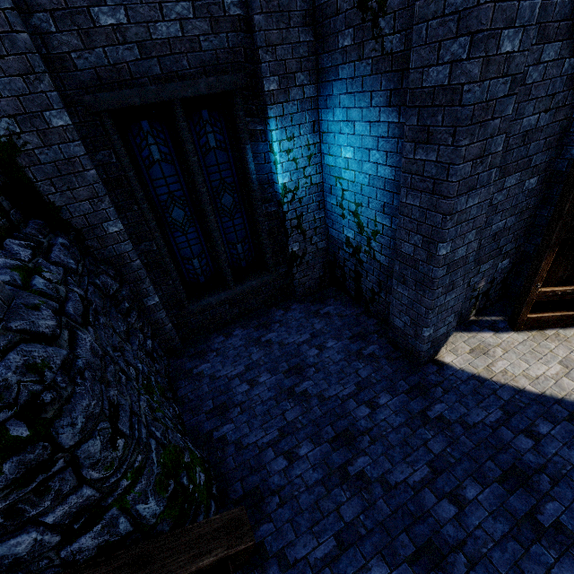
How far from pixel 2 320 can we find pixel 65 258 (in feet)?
5.91

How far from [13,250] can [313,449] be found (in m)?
4.53

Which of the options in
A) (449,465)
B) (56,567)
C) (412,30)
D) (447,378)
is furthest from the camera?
(447,378)

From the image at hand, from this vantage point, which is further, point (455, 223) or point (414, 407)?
point (414, 407)

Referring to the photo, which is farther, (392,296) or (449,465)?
(392,296)

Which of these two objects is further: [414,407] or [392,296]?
[392,296]

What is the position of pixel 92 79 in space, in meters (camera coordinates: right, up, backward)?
(-2.62, 2.80, -3.87)

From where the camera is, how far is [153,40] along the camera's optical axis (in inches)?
157

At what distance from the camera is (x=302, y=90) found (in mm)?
4906

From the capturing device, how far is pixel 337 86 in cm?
471

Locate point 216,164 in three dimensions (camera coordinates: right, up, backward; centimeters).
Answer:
(-133, 231, -541)

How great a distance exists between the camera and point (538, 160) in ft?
14.4

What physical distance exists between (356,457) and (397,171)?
417 cm

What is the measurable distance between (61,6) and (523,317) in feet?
26.9

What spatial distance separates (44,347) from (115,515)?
1648 millimetres

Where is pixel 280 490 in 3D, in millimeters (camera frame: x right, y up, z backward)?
(-90, -2707, -3824)

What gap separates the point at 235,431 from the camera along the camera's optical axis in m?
4.57

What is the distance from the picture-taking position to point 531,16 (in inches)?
106

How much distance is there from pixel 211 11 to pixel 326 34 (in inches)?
68.8

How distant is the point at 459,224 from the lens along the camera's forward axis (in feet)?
12.0

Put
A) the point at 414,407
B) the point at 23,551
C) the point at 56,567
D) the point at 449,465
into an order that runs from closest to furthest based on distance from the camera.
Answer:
the point at 23,551 < the point at 56,567 < the point at 449,465 < the point at 414,407

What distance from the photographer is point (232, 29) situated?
4320mm

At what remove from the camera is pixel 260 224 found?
5934mm
